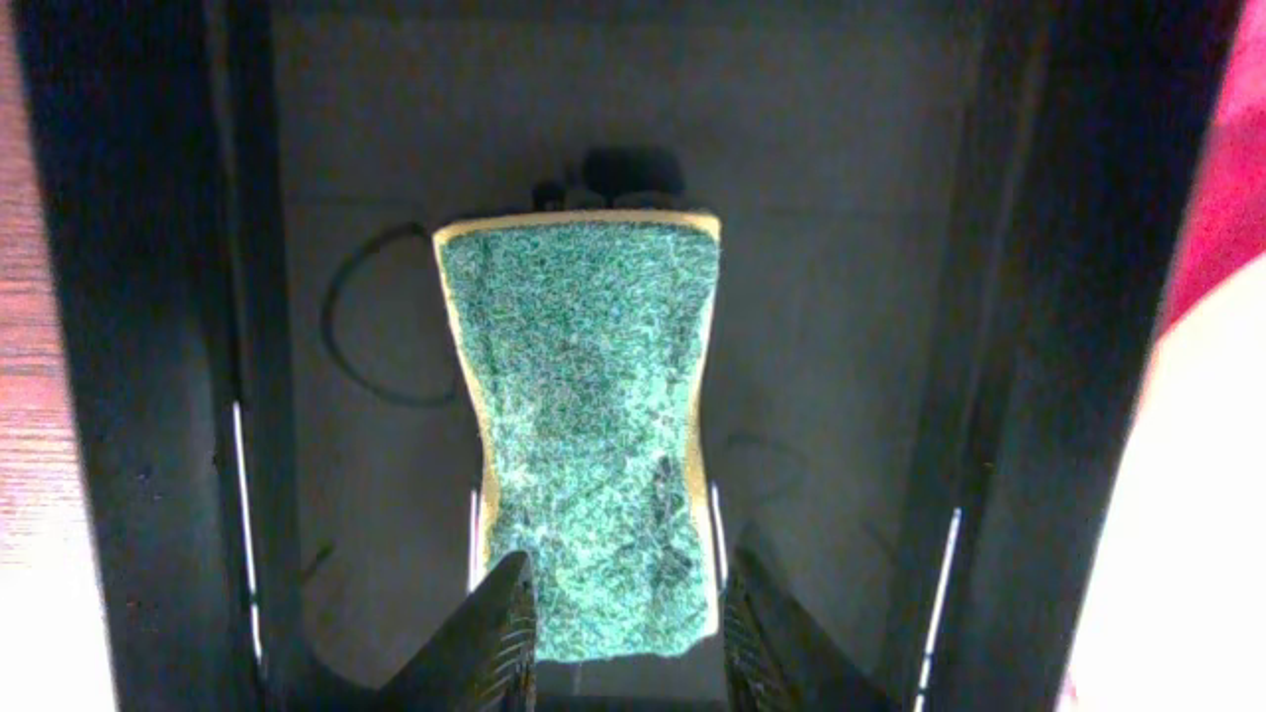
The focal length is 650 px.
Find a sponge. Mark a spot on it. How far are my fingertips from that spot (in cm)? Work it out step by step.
Where the fingertips would meet: pixel (628, 584), depth ≈ 9.5 cm
Sponge: pixel (578, 287), depth ≈ 11.4 cm
Forward = object depth - fingertip depth = 11.4 - 9.5 = 1.9 cm
Right of the fingertips ≈ -0.9 cm
Down from the fingertips ≈ -4.6 cm
Total distance = √(forward² + right² + down²) = √(1.9² + (-0.9)² + (-4.6)²) = 5.1 cm
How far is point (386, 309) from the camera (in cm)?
14.5
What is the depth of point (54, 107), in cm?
9.9
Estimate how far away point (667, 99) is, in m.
0.136
